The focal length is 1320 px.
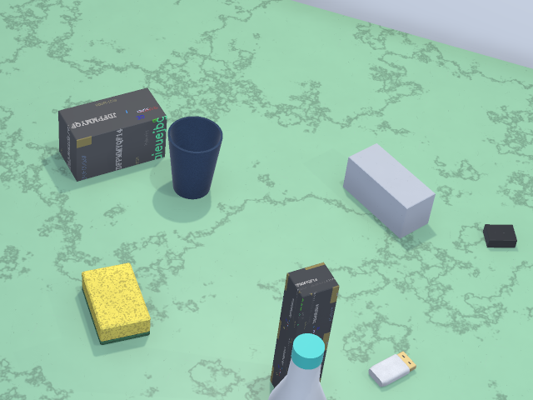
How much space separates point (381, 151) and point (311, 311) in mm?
394

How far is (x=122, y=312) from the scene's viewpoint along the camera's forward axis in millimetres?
1502

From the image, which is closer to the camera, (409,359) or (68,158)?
(409,359)

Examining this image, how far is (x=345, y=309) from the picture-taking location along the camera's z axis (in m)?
1.58

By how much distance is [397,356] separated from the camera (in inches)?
59.82

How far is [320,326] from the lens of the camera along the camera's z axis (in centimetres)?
139.1

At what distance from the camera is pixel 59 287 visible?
1560 millimetres

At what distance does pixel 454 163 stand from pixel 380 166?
0.15 metres

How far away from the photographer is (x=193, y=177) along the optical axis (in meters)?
1.65

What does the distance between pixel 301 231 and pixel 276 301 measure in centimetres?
12.3

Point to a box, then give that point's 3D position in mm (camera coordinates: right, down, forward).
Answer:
(304, 313), at (39, 118, 1362)

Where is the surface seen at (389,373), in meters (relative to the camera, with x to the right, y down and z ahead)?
(0.140, 0.198, 1.500)

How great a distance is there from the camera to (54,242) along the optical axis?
161.0 cm

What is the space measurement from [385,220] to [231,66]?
1.178ft

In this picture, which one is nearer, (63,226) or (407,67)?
(63,226)

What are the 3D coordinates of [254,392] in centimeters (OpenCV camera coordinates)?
(-1.4, 21.6, 147.8)

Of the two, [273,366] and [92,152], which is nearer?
[273,366]

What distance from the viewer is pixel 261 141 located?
5.825 ft
